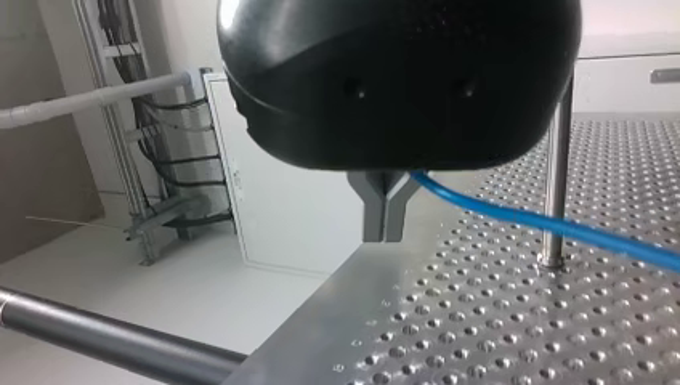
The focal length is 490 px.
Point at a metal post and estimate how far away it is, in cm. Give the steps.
Location: (170, 358)
Opposite edges: (111, 362), (123, 321)
Apparent size = sqrt((123 - 111)^2 + (362 - 321)^2) = 43 px
Actual size ≈ 2.9 cm
Distance = focal length * actual size / apparent size = 490 * 2.9 / 43 = 33.0 cm
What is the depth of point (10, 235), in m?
2.106
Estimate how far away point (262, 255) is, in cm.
176.8
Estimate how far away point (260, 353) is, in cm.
25.8
